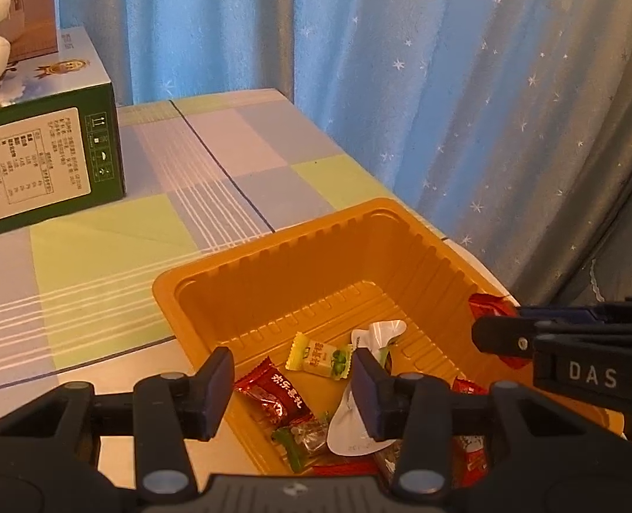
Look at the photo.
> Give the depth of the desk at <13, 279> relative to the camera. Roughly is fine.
31 cm
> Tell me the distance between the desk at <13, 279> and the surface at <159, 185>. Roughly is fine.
18 cm
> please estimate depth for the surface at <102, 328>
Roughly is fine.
30 cm
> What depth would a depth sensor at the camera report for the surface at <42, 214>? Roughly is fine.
36 cm
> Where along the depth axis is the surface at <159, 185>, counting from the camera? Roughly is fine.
44 cm
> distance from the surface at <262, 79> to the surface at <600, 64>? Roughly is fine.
73 cm
